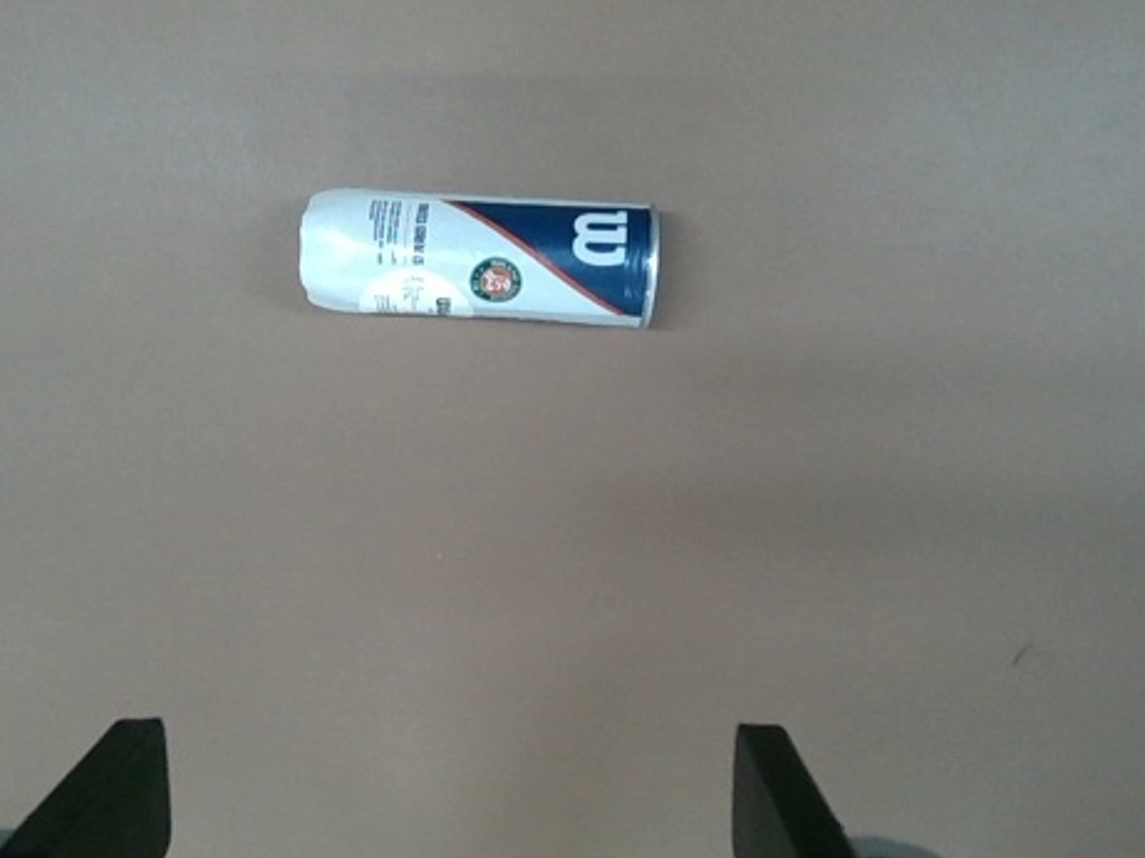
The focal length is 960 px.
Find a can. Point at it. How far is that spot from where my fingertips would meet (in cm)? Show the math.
Where the fingertips would meet: pixel (450, 780), depth ~ 16.4 cm
Can: pixel (477, 259), depth ~ 56.2 cm
Forward = object depth - fingertip depth = 56.2 - 16.4 = 39.8 cm
Right of the fingertips ~ -0.9 cm
Down from the fingertips ~ -15.5 cm
Distance = sqrt(forward**2 + right**2 + down**2) = sqrt(39.8**2 + (-0.9)**2 + (-15.5)**2) = 42.7 cm
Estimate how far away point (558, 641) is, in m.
0.677
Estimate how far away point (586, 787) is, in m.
0.699
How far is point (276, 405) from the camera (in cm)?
65.0
